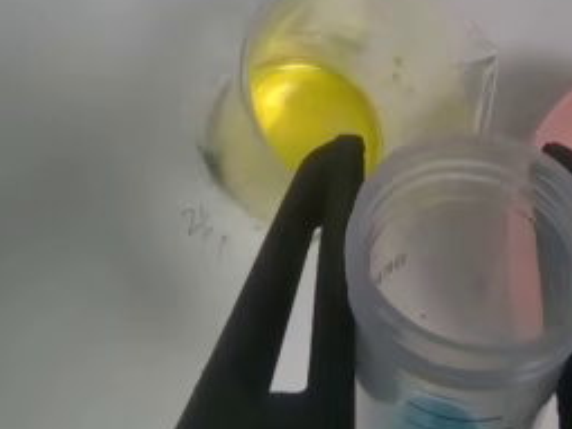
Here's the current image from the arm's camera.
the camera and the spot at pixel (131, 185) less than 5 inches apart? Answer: No
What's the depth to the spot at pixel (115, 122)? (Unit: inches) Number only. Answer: 12.0
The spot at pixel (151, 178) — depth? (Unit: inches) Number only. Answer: 12.1
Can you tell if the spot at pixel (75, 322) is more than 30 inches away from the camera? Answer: No
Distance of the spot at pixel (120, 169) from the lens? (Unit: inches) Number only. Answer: 12.0
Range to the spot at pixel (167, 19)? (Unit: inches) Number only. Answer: 12.4
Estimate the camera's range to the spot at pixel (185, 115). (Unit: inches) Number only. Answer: 12.3
